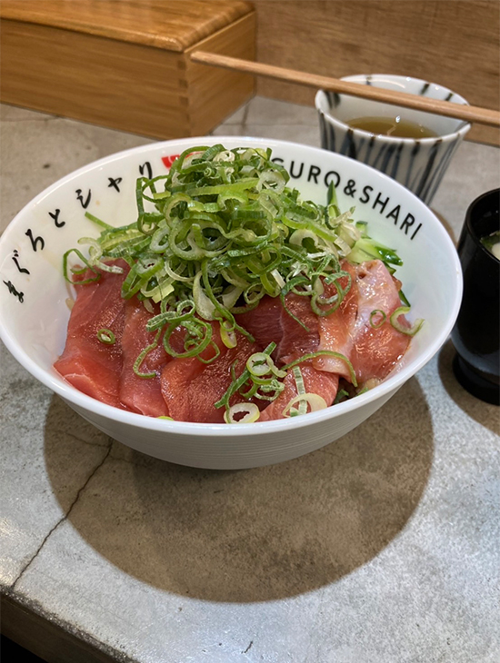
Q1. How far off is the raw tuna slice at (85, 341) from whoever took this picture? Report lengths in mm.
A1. approx. 288 mm

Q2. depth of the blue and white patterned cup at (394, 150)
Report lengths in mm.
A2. approx. 362 mm

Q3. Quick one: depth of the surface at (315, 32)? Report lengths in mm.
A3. approx. 501 mm

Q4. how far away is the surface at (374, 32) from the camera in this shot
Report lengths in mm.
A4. approx. 482 mm

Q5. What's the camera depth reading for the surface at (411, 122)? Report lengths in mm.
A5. approx. 413 mm

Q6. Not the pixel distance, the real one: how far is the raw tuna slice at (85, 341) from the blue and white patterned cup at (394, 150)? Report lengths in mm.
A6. approx. 190 mm

